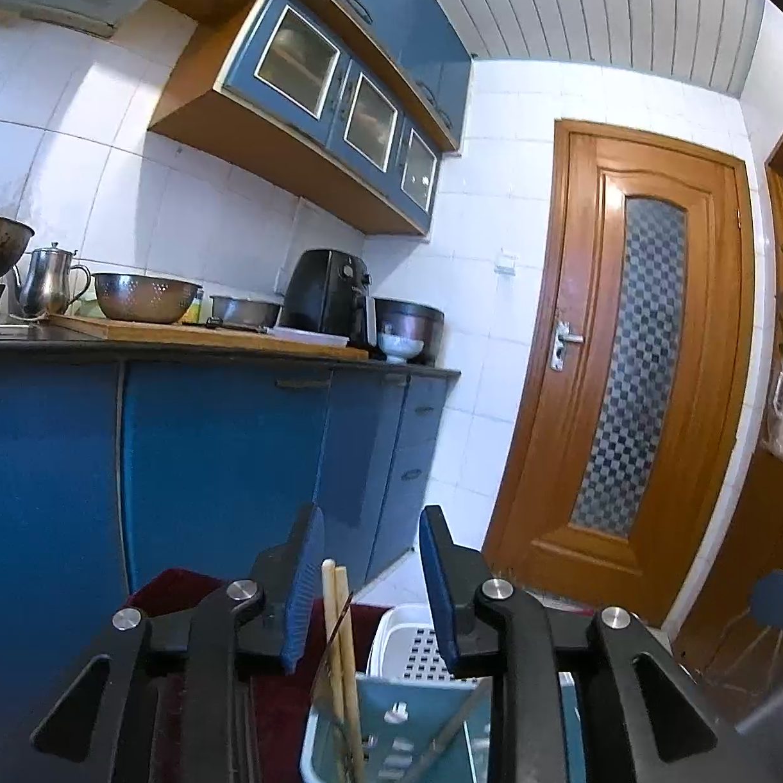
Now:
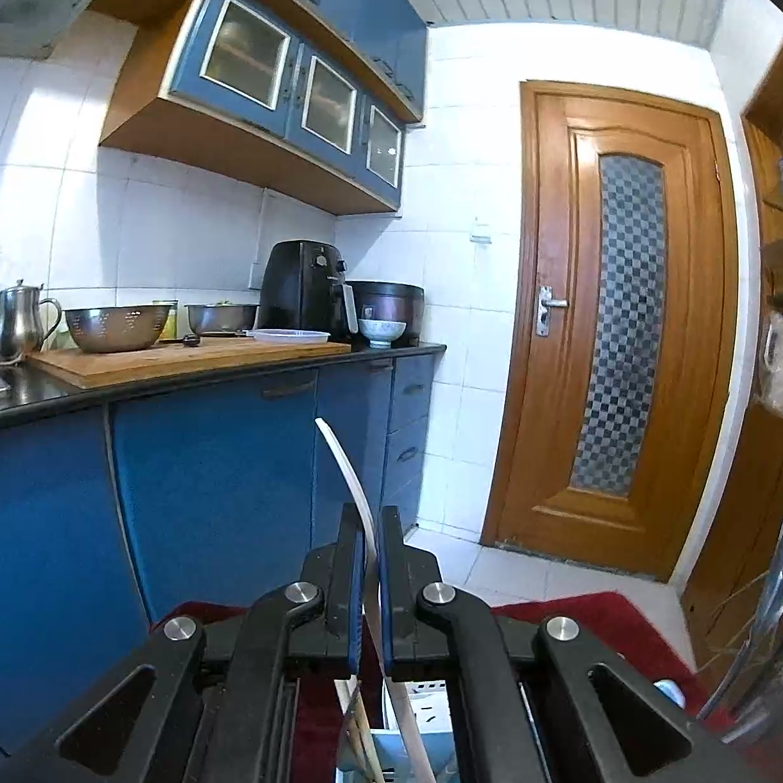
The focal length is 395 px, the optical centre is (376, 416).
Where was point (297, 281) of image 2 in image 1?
[322, 288]
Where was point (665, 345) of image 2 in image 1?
[676, 388]
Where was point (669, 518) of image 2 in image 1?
[668, 563]
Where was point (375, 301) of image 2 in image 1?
[396, 318]
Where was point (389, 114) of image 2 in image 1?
[427, 140]
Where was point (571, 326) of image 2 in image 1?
[585, 363]
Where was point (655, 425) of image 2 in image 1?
[661, 468]
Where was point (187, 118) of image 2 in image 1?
[236, 115]
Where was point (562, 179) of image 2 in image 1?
[588, 217]
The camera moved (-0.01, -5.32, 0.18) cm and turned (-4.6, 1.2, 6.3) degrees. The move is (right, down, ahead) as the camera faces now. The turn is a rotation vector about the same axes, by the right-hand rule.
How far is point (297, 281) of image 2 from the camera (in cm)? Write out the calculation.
In image 1: (322, 288)
Lens distortion: too large to triangulate
Depth ≈ 103.6 cm
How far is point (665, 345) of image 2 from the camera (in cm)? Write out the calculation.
In image 1: (676, 388)
Lens distortion: too large to triangulate
Depth ≈ 112.2 cm
